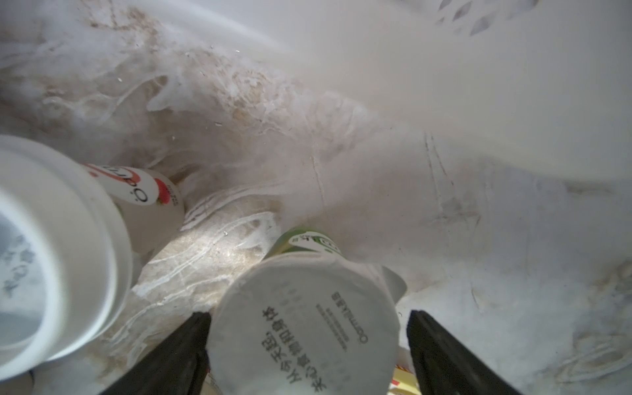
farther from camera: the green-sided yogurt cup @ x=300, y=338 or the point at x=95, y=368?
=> The point at x=95, y=368
